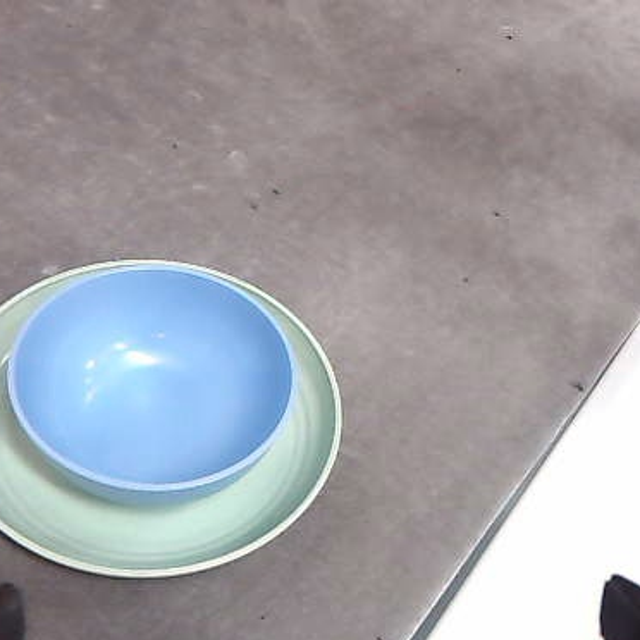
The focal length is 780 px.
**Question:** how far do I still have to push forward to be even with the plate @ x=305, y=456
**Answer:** 28.2 cm

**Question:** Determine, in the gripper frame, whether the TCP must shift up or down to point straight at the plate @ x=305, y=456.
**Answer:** Down

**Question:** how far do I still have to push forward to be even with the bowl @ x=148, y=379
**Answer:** 31.2 cm

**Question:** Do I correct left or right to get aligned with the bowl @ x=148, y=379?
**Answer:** Left

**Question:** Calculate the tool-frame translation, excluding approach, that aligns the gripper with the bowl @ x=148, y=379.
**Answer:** 9.5 cm to the left, 6.4 cm down

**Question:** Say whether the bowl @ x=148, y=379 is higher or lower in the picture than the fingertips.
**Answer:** Higher

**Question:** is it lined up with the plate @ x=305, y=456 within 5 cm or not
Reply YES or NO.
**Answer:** NO

